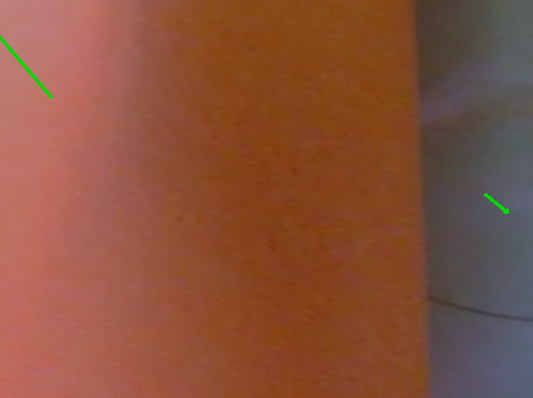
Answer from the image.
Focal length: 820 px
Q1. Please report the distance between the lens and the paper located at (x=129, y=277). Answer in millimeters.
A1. 85

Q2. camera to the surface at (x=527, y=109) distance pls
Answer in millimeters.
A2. 74

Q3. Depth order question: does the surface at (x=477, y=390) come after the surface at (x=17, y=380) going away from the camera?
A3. no

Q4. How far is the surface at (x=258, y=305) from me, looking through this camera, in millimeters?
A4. 75

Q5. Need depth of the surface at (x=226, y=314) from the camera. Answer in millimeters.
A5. 76

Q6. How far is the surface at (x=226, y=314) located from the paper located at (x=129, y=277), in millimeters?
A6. 14

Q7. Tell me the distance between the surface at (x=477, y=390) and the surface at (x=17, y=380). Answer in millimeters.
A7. 52

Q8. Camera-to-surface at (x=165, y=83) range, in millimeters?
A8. 90

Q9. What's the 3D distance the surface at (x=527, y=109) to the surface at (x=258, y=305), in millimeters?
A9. 31

